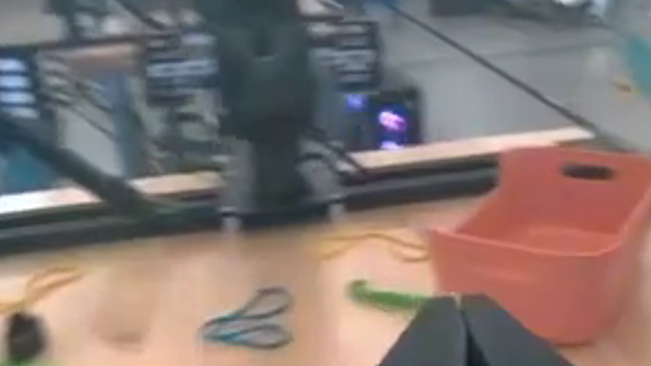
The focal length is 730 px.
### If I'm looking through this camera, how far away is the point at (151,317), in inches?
23 in

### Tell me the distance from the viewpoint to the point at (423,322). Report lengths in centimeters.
10 cm

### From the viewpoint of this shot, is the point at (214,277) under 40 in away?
yep

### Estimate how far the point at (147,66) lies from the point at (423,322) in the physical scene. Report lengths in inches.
20 in

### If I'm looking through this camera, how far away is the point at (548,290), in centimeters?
47 cm

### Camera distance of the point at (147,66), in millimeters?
575 mm

